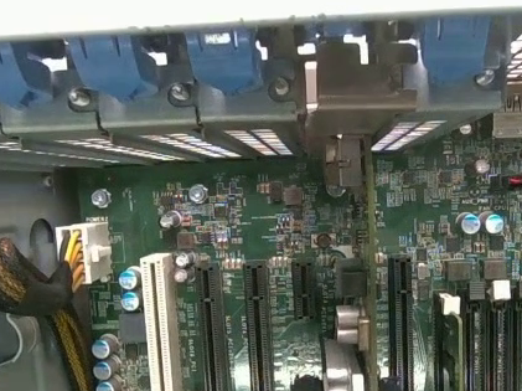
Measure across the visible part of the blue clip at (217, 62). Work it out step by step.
True size ≈ 1.2 cm
Edge pixels: (191, 65), (260, 59)
Size in the image = √((260 - 191)² + (65 - 59)²) = 69 px
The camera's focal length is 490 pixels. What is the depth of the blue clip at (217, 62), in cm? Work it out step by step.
Distance = focal length · true size / size in the image = 490 · 1.2 / 69 = 8.5 cm
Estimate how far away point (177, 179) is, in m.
0.208
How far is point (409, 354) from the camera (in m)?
0.211
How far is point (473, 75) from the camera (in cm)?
9.2
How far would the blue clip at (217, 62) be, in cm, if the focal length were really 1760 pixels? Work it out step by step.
Distance = focal length · true size / size in the image = 1760 · 1.2 / 69 = 30.6 cm
